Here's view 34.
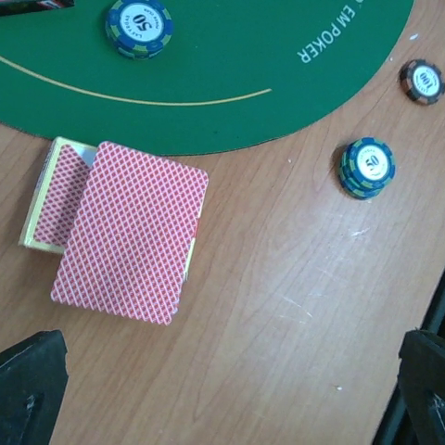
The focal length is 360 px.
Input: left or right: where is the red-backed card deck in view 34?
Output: left
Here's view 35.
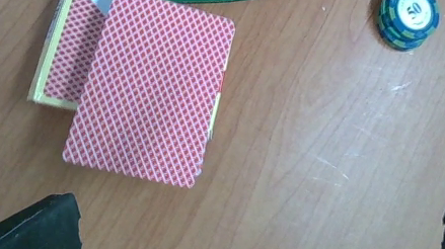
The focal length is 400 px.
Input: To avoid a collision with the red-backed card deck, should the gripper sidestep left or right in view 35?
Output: right
